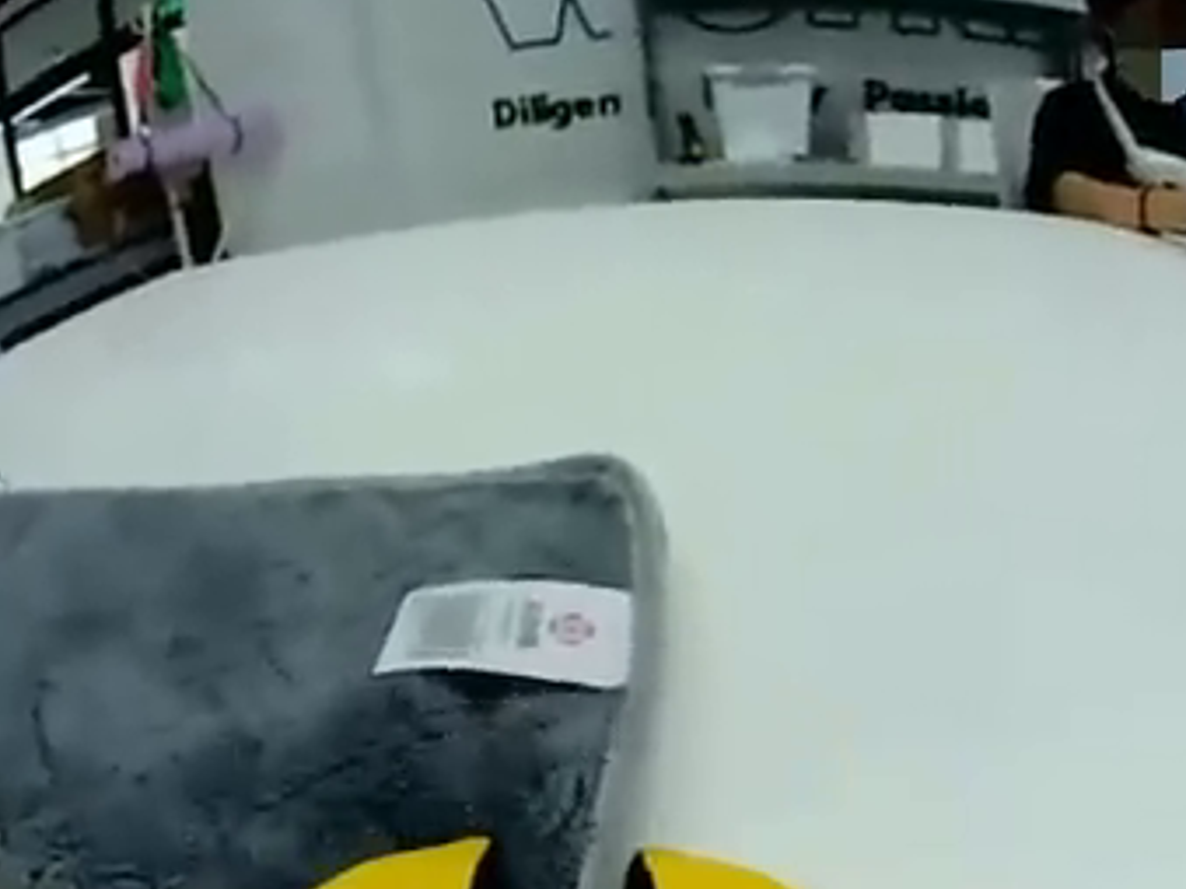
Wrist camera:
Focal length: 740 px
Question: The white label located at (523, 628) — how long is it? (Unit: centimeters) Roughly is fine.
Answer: roughly 5 centimeters

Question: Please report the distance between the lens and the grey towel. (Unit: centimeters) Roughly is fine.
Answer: roughly 16 centimeters

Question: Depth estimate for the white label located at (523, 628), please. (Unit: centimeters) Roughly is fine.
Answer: roughly 16 centimeters

